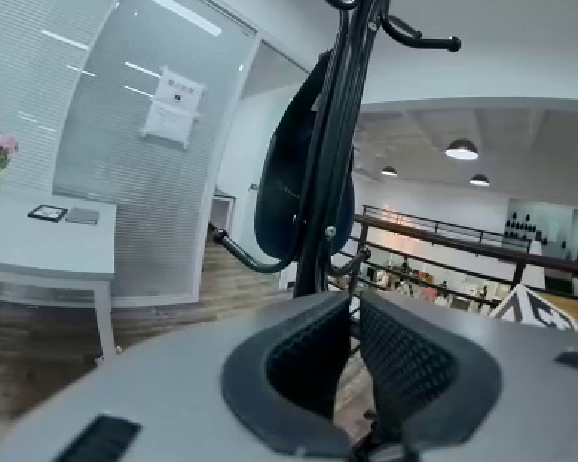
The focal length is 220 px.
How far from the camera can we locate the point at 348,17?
0.628 ft

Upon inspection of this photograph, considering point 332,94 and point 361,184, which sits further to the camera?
point 361,184

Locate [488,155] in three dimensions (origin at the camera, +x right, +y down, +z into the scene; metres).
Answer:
(3.360, -1.163, 2.684)

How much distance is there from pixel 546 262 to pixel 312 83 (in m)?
1.76

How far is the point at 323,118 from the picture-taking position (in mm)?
228

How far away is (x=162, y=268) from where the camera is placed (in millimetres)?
1782

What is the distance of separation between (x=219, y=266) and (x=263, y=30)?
2.54m

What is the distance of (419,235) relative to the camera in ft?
5.61

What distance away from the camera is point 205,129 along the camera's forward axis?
5.352 ft

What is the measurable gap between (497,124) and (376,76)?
6.981 ft

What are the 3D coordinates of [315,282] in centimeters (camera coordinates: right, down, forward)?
(2.8, 5.7, 24.7)

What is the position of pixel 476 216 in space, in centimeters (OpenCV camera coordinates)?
(362.8, -12.0, 344.3)

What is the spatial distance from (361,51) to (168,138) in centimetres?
167.7

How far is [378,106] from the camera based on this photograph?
184.9cm

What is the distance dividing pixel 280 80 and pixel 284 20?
0.77 m

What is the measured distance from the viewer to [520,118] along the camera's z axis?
1.68 meters

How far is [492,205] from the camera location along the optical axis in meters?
3.17

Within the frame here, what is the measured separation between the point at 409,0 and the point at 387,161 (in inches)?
121.49

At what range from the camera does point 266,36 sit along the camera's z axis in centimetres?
154.5

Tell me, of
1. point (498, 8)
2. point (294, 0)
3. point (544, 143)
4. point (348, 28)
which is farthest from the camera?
point (544, 143)

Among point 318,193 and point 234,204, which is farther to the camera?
point 234,204

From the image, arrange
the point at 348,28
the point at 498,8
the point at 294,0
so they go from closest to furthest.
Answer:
1. the point at 348,28
2. the point at 498,8
3. the point at 294,0

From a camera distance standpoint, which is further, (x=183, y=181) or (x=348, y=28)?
(x=183, y=181)
